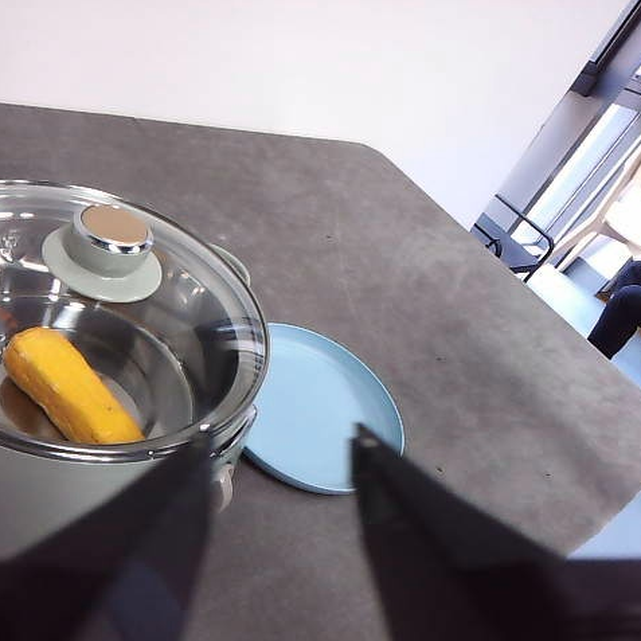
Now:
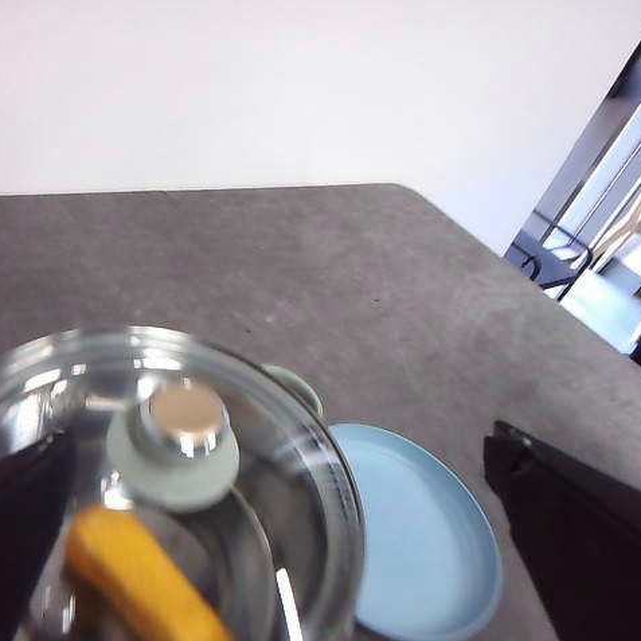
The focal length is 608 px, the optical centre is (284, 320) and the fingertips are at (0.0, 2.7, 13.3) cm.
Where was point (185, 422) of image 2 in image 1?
[113, 236]
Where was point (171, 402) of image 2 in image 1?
[102, 216]
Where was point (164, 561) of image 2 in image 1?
[92, 374]
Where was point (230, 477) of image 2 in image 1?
[150, 291]
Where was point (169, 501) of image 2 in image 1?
[94, 298]
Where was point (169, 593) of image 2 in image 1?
[93, 395]
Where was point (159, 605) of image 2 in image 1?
[81, 401]
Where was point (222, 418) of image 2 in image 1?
[146, 237]
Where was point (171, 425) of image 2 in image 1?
[101, 235]
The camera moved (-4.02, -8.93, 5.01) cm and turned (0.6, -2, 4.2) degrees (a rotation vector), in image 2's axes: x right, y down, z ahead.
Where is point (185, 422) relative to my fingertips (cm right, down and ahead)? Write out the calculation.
Match in image 1: (113, 236)
Lens distortion: small
Without the rotation = (113, 236) rotated by (-0.6, 2, -4.2) degrees = (130, 255)
Parallax in y = 255 - 422 = -167 px
Pixels from centre = 255 - 320 = -65 px
Depth = (focal length · move down - pixels from centre · move ahead) / parallax = (608 · (-8.93) - (-65) · 5.01) / (-167) = (-5429.44 - (-325.65)) / (-167) = -5103.79 / (-167) = 30.6 cm
Right of the camera = (x - centre x) · depth / focal length = (185 - 284) · 30.6 / 608 = -5.0 cm
Down from the camera = (y - centre y) · depth / focal length = (422 - 320) · 30.6 / 608 = 5.1 cm
Offset = (right, down, depth) - fingertips = (-5.0, 5.1, 30.6) - (0.0, 2.7, 13.3) = (-5.0, 2.4, 17.3) cm
Would closing now pinch that exact spot? no
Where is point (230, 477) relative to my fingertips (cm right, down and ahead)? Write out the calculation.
Match in image 1: (150, 291)
Lens distortion: small
Without the rotation = (150, 291) rotated by (-0.6, 2, -4.2) degrees = (171, 307)
Parallax in y = 307 - 477 = -170 px
Pixels from centre = 307 - 320 = -13 px
Depth = (focal length · move down - pixels from centre · move ahead) / parallax = (608 · (-8.93) - (-13) · 5.01) / (-170) = (-5429.44 - (-65.13)) / (-170) = -5364.31 / (-170) = 31.6 cm
Right of the camera = (x - centre x) · depth / focal length = (230 - 284) · 31.6 / 608 = -2.8 cm
Down from the camera = (y - centre y) · depth / focal length = (477 - 320) · 31.6 / 608 = 8.2 cm
Offset = (right, down, depth) - fingertips = (-2.8, 8.2, 31.6) - (0.0, 2.7, 13.3) = (-2.8, 5.5, 18.3) cm
Would closing now pinch that exact spot? no
